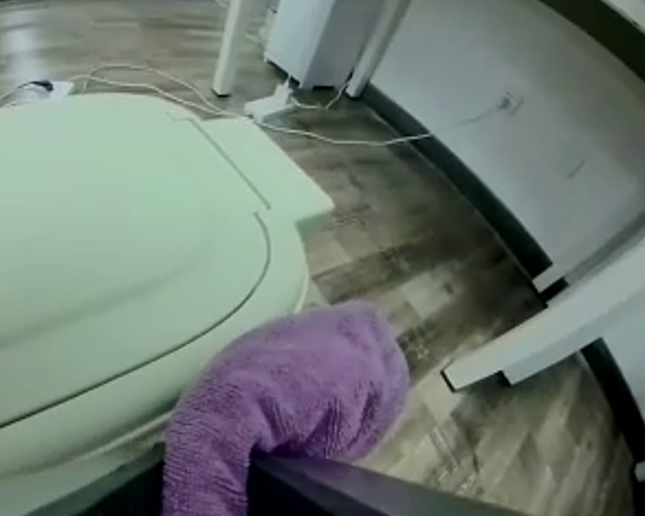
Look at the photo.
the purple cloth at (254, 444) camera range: 88 millimeters
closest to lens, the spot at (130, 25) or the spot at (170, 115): the spot at (170, 115)
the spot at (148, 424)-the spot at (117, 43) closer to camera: the spot at (148, 424)
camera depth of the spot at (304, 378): 105 millimeters
